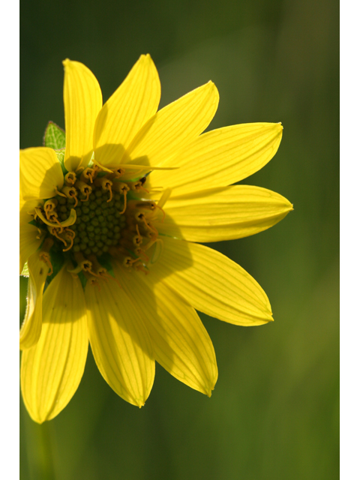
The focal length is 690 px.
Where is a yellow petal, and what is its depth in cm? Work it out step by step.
Location: (57, 349)
Endpoints: (40, 421), (72, 277)
Span in pixels = √((72 - 40)² + (421 - 277)²) = 148 px
Physical span ≈ 2.2 cm
Distance = focal length · physical span / span in pixels = 690 · 2.2 / 148 = 10.3 cm
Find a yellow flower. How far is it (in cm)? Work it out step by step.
Location: (137, 238)
Endpoints: (50, 418), (209, 82)
Span in pixels = √((209 - 50)² + (418 - 82)²) = 372 px
Physical span ≈ 5.9 cm
Distance = focal length · physical span / span in pixels = 690 · 5.9 / 372 = 10.9 cm
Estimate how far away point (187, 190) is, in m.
0.11
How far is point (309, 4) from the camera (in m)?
0.12
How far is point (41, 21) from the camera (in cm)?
10.8
